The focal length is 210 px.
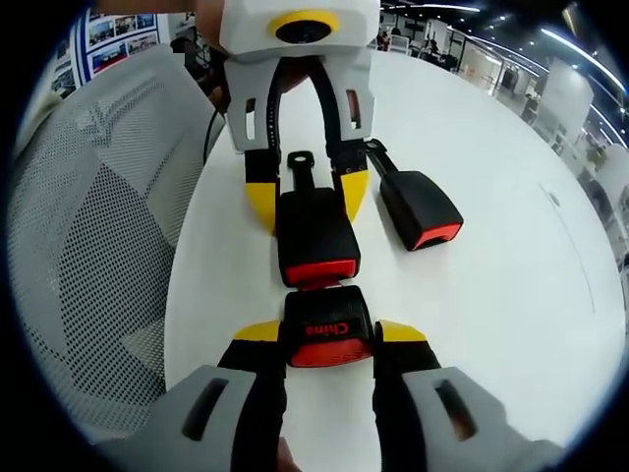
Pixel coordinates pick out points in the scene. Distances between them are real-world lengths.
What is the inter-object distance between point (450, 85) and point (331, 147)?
79.4 cm

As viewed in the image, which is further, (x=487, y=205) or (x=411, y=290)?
(x=487, y=205)

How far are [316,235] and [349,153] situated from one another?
6.2cm

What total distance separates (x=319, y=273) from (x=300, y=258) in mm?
16

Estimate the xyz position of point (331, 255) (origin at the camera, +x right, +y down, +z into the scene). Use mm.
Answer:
(7, 13, 130)

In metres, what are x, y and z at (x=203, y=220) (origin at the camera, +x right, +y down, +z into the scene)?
(-0.116, -0.014, 0.185)

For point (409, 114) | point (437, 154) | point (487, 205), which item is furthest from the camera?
point (409, 114)

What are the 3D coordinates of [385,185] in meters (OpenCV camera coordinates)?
(0.061, -0.047, 0.186)

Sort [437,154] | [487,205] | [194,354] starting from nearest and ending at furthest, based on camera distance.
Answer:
1. [194,354]
2. [487,205]
3. [437,154]

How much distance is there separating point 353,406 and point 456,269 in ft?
0.473

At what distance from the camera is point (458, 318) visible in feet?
0.442

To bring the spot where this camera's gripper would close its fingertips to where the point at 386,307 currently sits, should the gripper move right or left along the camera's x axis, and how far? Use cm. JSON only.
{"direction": "right", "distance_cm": 4.5}

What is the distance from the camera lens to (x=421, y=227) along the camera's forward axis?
146 millimetres

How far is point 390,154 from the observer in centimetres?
24.8

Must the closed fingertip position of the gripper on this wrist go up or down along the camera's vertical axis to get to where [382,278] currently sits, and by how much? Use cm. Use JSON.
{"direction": "up", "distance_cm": 2.7}

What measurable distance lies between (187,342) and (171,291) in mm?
48

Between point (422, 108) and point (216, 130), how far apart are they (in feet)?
1.329

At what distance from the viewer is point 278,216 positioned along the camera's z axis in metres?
0.153

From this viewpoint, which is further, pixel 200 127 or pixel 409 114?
pixel 409 114

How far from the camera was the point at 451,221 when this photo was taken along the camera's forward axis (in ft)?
0.485

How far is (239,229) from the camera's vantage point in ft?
0.590

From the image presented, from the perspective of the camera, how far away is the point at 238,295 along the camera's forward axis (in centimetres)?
14.5

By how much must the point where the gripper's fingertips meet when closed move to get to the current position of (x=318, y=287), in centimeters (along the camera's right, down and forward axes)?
(-0.5, -2.8, 0.7)

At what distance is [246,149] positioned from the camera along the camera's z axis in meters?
0.121

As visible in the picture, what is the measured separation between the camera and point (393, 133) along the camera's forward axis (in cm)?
28.2

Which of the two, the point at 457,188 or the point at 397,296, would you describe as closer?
the point at 397,296

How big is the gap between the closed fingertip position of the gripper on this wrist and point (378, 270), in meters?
0.065
